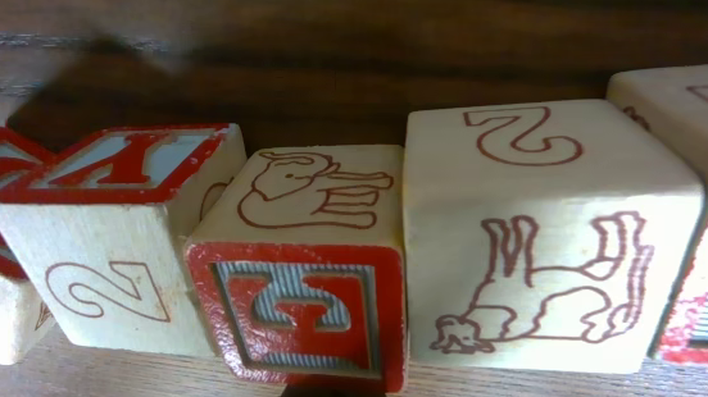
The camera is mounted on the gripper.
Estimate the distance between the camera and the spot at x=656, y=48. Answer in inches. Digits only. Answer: 2.5
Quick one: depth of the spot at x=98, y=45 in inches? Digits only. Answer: 2.9
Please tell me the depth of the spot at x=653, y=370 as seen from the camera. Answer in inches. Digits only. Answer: 3.8
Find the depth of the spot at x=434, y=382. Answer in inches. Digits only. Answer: 4.3
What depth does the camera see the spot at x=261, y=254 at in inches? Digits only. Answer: 2.1
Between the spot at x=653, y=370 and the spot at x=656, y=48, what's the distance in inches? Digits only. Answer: 2.9
